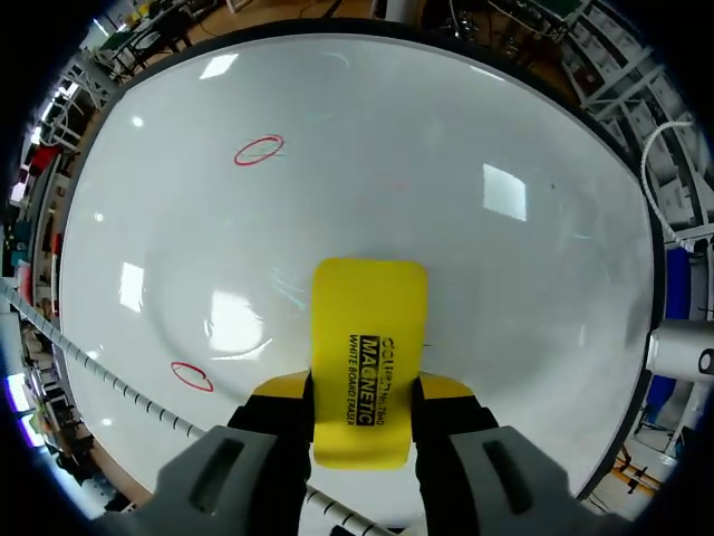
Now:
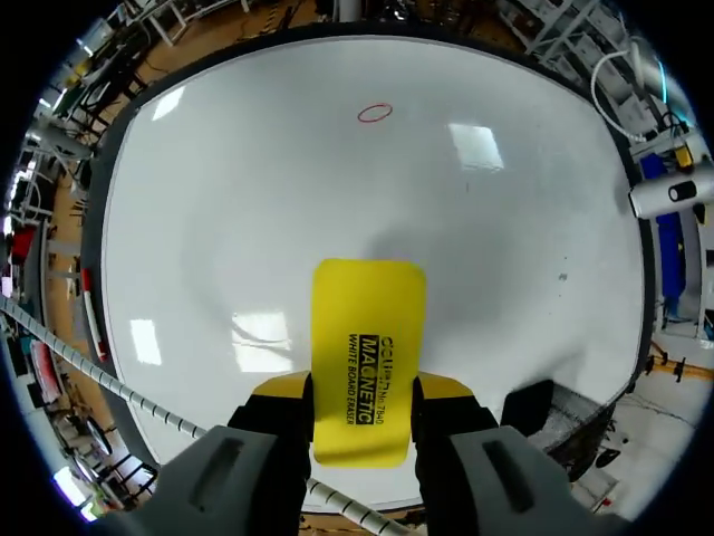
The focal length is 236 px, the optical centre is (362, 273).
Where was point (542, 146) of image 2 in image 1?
[542, 240]
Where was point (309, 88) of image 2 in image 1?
[215, 110]
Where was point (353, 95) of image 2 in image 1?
[247, 123]
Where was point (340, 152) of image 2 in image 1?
[196, 210]
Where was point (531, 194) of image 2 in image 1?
[473, 329]
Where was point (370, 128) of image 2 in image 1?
[237, 179]
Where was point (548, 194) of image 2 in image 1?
[511, 330]
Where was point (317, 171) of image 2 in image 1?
[171, 230]
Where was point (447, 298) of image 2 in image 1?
hidden
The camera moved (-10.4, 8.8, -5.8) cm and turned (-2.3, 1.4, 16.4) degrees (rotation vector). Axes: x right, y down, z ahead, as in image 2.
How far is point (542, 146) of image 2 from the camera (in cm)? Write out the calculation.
In image 1: (542, 240)
Lens distortion: too large to triangulate
Depth ≈ 18.5 cm
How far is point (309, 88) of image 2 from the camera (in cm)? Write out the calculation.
In image 1: (215, 110)
Lens distortion: too large to triangulate
Depth ≈ 17.9 cm
